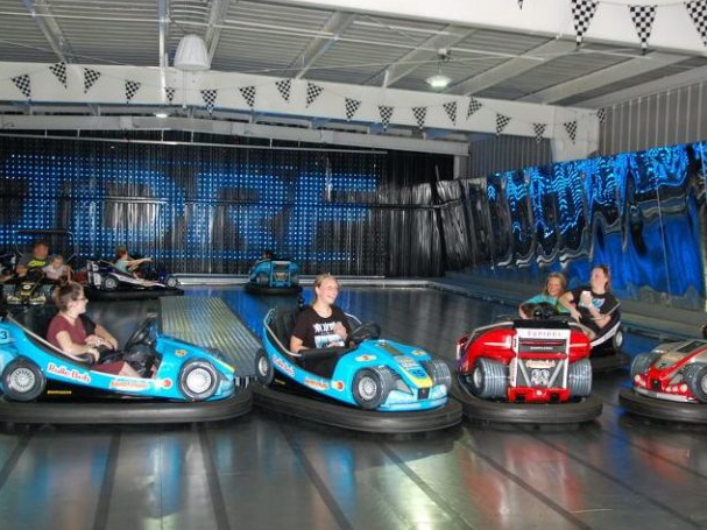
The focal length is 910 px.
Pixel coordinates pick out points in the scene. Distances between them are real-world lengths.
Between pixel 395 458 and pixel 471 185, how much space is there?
43.2 ft

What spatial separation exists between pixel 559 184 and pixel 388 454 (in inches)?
378

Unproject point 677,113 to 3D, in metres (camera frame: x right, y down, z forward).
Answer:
(4.29, -2.01, 11.92)

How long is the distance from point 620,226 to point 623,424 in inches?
268

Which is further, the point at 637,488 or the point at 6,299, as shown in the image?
the point at 6,299

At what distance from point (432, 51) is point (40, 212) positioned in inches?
430

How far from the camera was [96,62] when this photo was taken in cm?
1240

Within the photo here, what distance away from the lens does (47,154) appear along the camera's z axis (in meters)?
18.8

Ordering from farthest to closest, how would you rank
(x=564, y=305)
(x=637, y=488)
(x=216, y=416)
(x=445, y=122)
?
(x=445, y=122) → (x=564, y=305) → (x=216, y=416) → (x=637, y=488)

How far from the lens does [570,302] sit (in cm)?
770

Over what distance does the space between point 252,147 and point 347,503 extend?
52.5 feet

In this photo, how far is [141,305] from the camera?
1365cm

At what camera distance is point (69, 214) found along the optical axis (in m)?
18.9

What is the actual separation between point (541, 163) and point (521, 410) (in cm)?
1118

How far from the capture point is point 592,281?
7.83 meters

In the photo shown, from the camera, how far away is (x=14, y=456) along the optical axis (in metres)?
4.77

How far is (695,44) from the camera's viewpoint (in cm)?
800

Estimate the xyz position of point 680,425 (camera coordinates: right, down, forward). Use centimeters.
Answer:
(208, 102, 571)

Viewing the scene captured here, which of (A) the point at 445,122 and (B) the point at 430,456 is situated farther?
(A) the point at 445,122

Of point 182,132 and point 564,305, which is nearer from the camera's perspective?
point 564,305

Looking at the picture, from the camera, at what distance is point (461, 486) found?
432 centimetres

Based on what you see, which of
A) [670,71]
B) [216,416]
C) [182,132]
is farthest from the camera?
[182,132]

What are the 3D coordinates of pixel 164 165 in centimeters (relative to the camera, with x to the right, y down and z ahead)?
(-399, -209, 1935)
